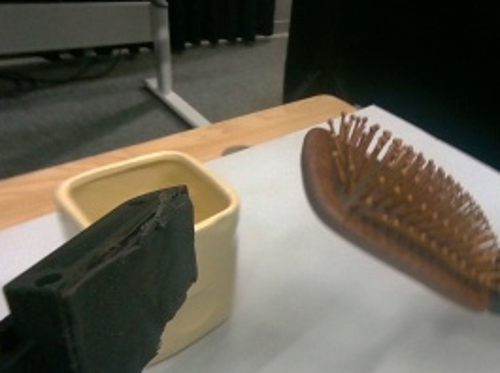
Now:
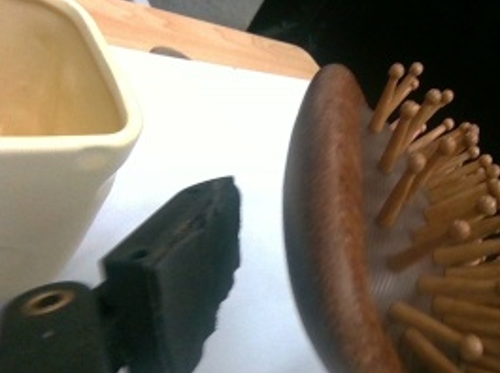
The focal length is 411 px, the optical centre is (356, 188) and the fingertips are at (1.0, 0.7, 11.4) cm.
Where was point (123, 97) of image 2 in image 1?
[223, 187]
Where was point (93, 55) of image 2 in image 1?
[196, 173]
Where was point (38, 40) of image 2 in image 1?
[170, 180]
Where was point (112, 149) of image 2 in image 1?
[230, 216]
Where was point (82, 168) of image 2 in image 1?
[220, 232]
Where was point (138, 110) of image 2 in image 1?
[233, 191]
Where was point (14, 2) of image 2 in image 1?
[151, 168]
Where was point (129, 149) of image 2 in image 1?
[237, 212]
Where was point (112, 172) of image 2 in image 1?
[235, 228]
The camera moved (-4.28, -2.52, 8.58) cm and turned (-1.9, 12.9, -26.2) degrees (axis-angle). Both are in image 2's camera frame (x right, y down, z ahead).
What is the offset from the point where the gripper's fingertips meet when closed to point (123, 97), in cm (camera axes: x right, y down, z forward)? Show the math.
Same point in image 1: (223, 187)
Lens distortion: small, but the parallax is too slight for a reliable depth
Depth by eye: about 14.3 cm
Right of the camera = (x - centre x) * depth / focal length = (123 - 356) * 14.3 / 411 = -8.1 cm
Down from the camera = (y - centre y) * depth / focal length = (97 - 188) * 14.3 / 411 = -3.2 cm
From the fingertips = (right, down, depth) - fingertips = (-8.1, -3.2, 14.3) - (1.0, 0.7, 11.4) = (-9.1, -3.9, 2.9) cm
Between the fingers? no
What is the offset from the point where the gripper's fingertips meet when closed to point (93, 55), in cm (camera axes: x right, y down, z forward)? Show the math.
Same point in image 1: (196, 173)
Lens distortion: small, but the parallax is too slight for a reliable depth
Depth by eye: about 15.2 cm
Right of the camera = (x - centre x) * depth / focal length = (93 - 356) * 15.2 / 411 = -9.7 cm
Down from the camera = (y - centre y) * depth / focal length = (55 - 188) * 15.2 / 411 = -4.9 cm
From the fingertips = (right, down, depth) - fingertips = (-9.7, -4.9, 15.2) - (1.0, 0.7, 11.4) = (-10.7, -5.6, 3.8) cm
Between the fingers? no
